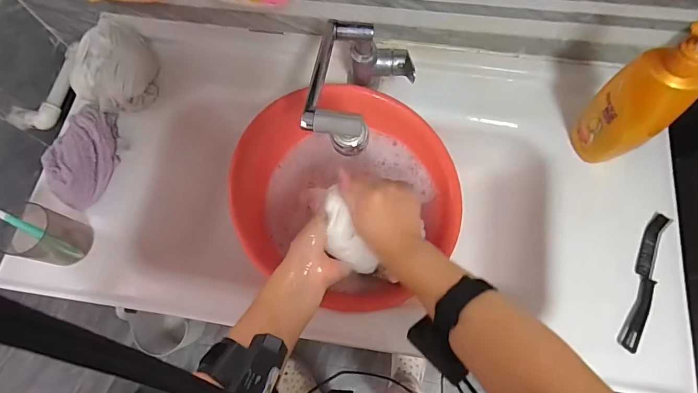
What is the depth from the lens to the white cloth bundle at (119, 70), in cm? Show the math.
Edge pixels: (108, 18), (108, 112)
True size across the line of sight ≈ 16.6 cm
Size in pixels = 112 − 18 = 94 px
Focal length ≈ 390 px
Depth = focal length × true size ÷ size in pixels = 390 × 16.6 ÷ 94 = 68.9 cm
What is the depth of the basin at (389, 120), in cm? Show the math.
Edge pixels: (229, 197), (461, 197)
True size across the line of sight ≈ 36.9 cm
Size in pixels = 461 − 229 = 232 px
Depth = focal length × true size ÷ size in pixels = 390 × 36.9 ÷ 232 = 62.0 cm
